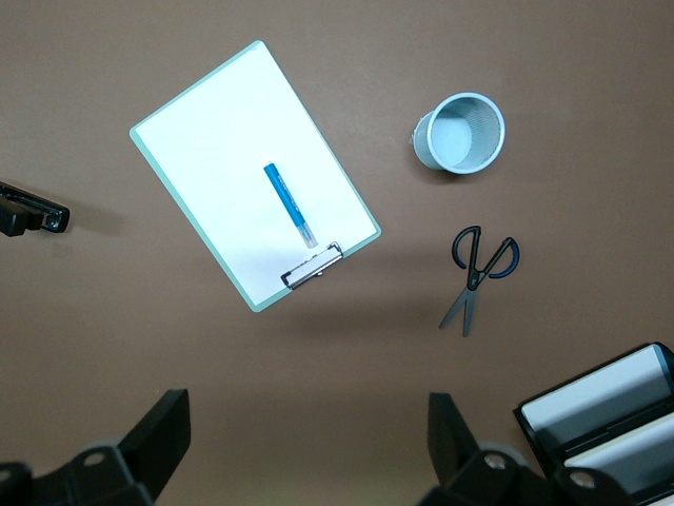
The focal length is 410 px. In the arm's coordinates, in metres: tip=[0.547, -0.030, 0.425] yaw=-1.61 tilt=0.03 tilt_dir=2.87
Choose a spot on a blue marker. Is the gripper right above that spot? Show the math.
Blue marker: pixel (272, 173)
Going straight down, the gripper lands at: (331, 254)
Error right in the picture ≈ -0.078 m
Error up in the picture ≈ 0.114 m
Picture right, in the arm's axes = (cos(yaw), sin(yaw)) = (cos(-1.61), sin(-1.61)) = (-0.039, -0.999)
Picture up, in the arm's axes = (-sin(yaw), cos(yaw)) = (0.999, -0.039)
Move = error right · picture right + error up · picture up = -0.078 · (-0.039, -0.999) + 0.114 · (0.999, -0.039) = (0.117, 0.073) m
New position = tip + move = (0.547, -0.030) + (0.117, 0.073) = (0.664, 0.043) m
Length of the move = √(0.117² + 0.073²) = 0.138 m
Lined up (within 0.02 m)? 0.138 ≥ 0.02, so no
